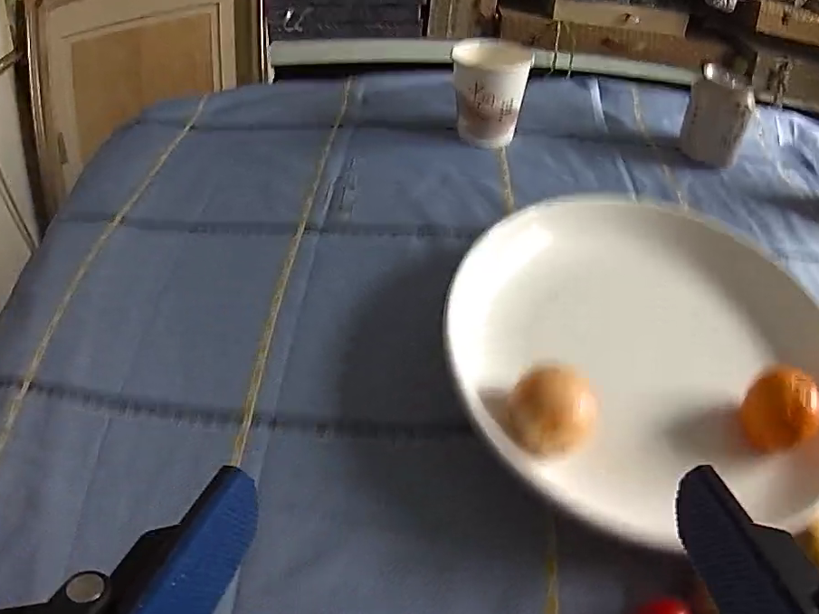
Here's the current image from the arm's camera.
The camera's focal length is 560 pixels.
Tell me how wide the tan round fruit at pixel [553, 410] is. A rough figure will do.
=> About 5 centimetres.
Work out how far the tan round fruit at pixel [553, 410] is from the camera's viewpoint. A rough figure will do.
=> About 26 centimetres.
